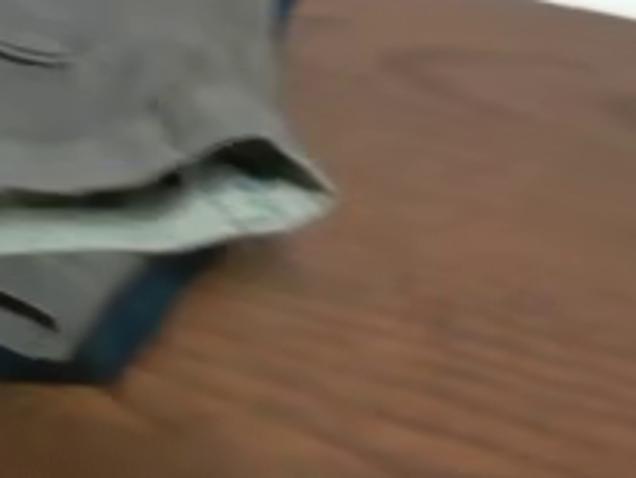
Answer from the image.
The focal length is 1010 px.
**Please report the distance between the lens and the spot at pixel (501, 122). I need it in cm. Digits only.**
49.0

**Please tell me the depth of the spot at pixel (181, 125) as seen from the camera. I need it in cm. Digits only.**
28.2

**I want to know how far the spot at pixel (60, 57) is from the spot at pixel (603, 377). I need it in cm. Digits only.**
22.4

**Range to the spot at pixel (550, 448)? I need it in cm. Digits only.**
34.3

